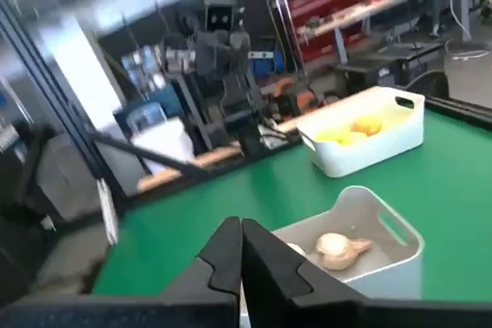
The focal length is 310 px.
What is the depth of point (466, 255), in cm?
34.2
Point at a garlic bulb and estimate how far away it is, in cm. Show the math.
Pixel: (340, 250)
Edges: (316, 251), (364, 251)
Size in the image = 364 - 316 = 48 px
Physical size ~ 5.8 cm
Depth = focal length * physical size / size in the image = 310 * 5.8 / 48 = 37.5 cm
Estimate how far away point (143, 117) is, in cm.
273.1
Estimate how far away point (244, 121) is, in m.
0.712
